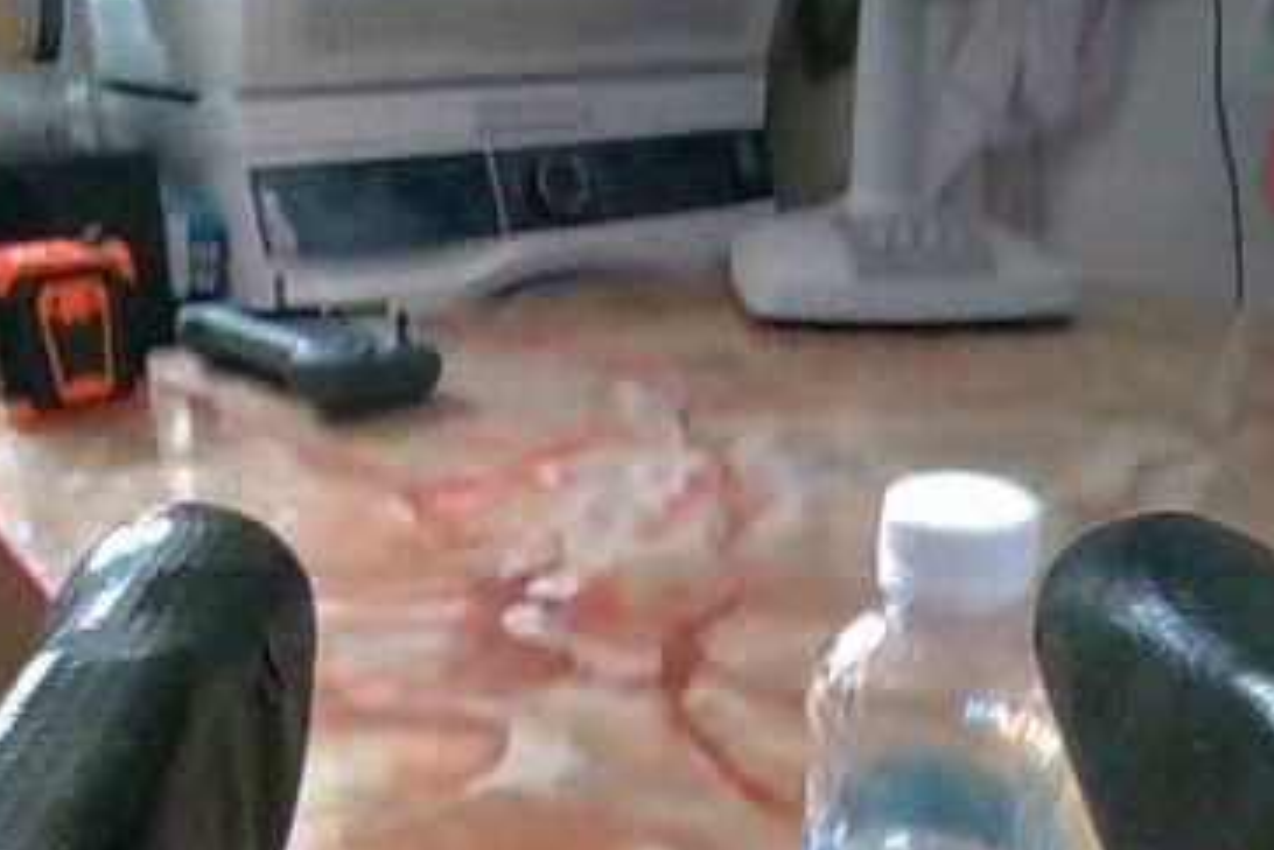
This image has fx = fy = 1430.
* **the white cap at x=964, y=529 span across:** 3.0 cm
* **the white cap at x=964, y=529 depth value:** 26.8 cm
